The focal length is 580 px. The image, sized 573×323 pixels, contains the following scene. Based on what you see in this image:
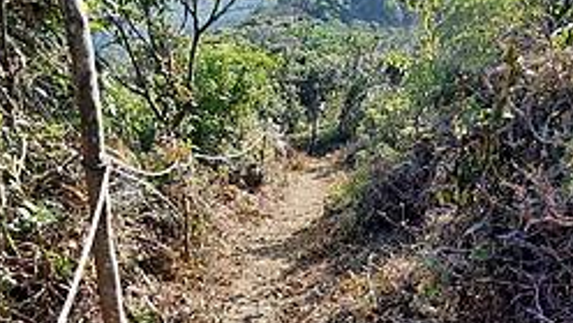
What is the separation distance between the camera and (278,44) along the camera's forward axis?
24286mm

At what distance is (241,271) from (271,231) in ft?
7.30

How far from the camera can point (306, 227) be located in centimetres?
854

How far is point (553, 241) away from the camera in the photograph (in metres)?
2.63

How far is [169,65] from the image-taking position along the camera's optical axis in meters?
10.1

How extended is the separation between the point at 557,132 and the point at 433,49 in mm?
3271

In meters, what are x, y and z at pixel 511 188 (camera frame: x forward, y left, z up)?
(2.98, -1.19, -0.14)

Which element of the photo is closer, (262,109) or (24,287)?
(24,287)

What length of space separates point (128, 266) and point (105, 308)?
873 millimetres

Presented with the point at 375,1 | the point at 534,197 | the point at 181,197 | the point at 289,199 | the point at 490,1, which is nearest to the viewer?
the point at 534,197

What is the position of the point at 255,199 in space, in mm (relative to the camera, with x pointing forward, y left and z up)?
(10443, 525, -717)

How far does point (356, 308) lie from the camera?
428 cm

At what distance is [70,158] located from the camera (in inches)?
180

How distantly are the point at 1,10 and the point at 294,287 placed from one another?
328cm

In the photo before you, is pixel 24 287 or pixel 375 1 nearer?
pixel 24 287

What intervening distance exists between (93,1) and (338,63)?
18726mm

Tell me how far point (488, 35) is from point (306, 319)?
269 cm

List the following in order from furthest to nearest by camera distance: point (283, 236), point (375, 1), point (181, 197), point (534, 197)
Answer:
point (375, 1) > point (283, 236) > point (181, 197) > point (534, 197)

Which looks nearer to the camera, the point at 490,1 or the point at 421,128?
the point at 490,1

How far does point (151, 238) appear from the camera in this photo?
17.3ft

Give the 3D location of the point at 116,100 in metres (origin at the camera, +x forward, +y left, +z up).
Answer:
(6.00, 1.64, 0.56)

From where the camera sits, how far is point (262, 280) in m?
6.03

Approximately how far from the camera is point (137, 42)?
31.6 ft
